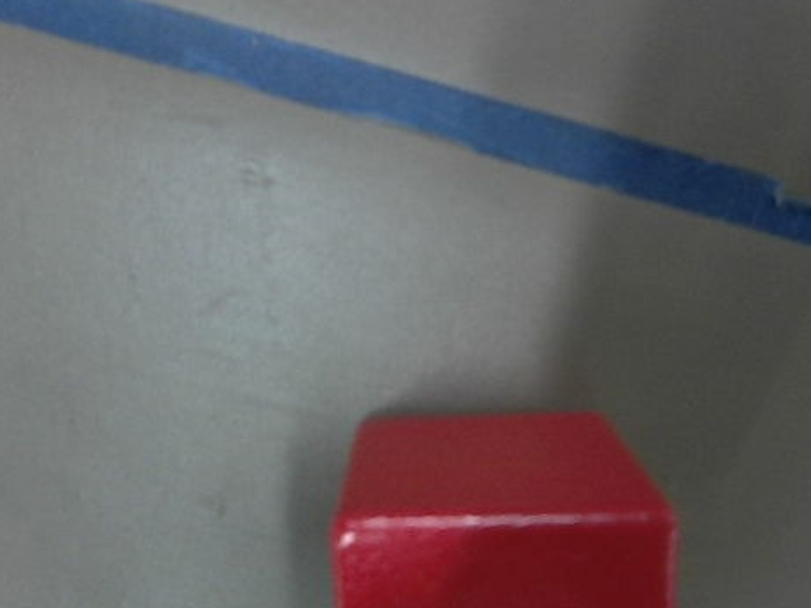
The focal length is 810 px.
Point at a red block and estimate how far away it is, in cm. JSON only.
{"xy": [509, 542], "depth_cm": 11.2}
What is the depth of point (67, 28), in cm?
14.6
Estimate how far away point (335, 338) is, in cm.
15.9
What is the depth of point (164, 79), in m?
0.148
